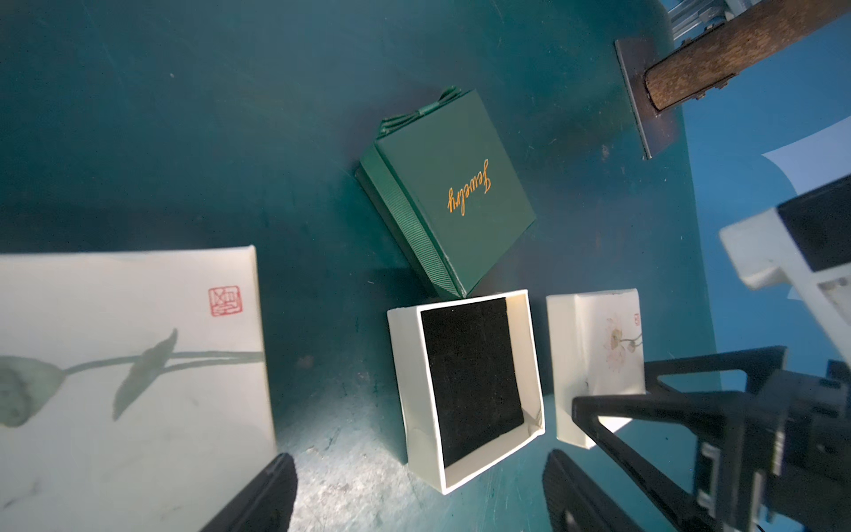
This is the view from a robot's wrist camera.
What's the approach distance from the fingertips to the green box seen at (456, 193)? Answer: The green box seen at (456, 193) is 9.7 cm ahead.
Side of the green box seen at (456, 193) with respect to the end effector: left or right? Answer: Hmm, right.
